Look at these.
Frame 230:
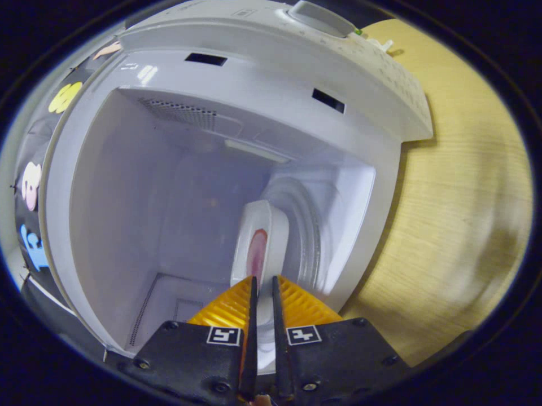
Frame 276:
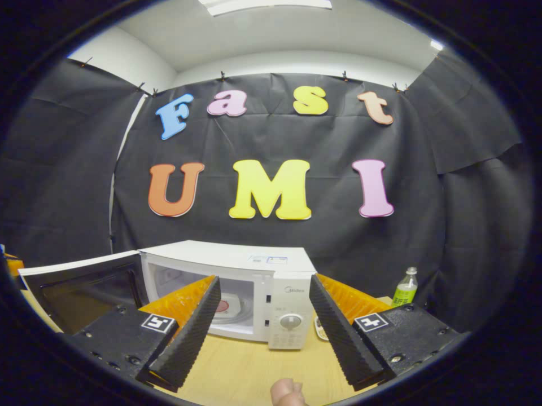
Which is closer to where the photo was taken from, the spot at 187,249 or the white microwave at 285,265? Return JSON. {"result": "white microwave at 285,265"}
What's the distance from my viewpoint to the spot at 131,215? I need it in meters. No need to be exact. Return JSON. {"result_m": 0.67}
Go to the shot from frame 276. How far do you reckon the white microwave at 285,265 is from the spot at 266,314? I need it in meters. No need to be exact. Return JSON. {"result_m": 0.12}
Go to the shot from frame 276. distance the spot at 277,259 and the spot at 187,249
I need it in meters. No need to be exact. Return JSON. {"result_m": 0.25}
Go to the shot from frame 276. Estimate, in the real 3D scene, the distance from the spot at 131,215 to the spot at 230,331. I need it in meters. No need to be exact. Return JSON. {"result_m": 0.72}
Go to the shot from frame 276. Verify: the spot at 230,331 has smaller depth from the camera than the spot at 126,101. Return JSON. {"result": true}
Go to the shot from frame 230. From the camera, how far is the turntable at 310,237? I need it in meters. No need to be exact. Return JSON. {"result_m": 0.16}
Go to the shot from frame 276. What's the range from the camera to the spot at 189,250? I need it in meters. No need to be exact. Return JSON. {"result_m": 0.44}
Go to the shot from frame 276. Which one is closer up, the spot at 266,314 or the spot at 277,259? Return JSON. {"result": "spot at 266,314"}
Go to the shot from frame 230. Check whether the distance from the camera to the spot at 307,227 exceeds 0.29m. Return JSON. {"result": false}
